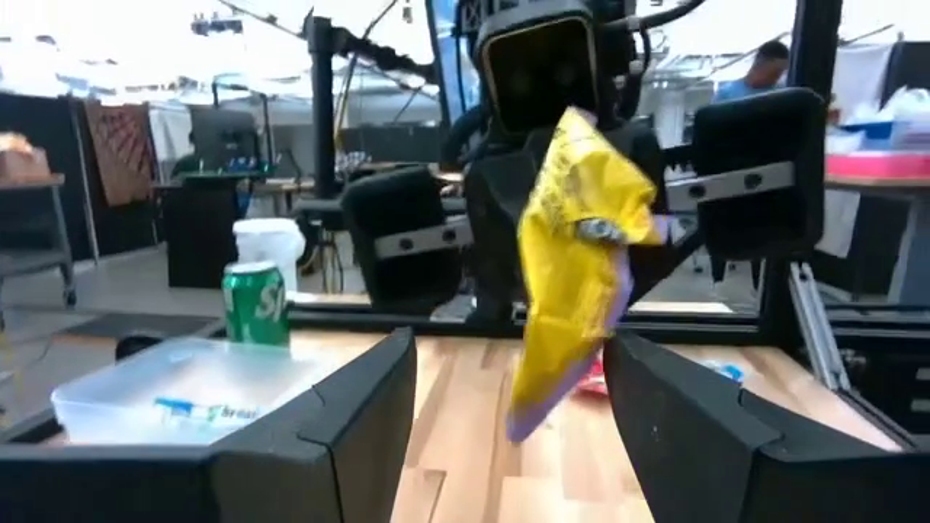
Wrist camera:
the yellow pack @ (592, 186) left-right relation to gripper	Right
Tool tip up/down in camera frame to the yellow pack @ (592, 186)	Up
